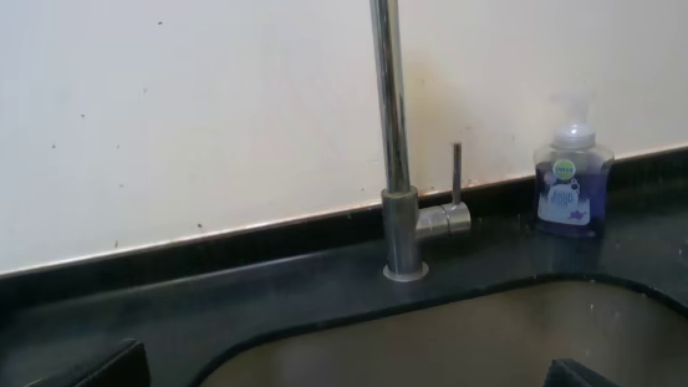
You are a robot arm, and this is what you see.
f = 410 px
Put a dot at the midpoint of the tall faucet and the soap bottle @ (572, 161): is the tall faucet to the dot's left or right?
left
Reading the objects left to right like words in a sentence, does the tall faucet come after or before the soap bottle @ (572, 161)?
before
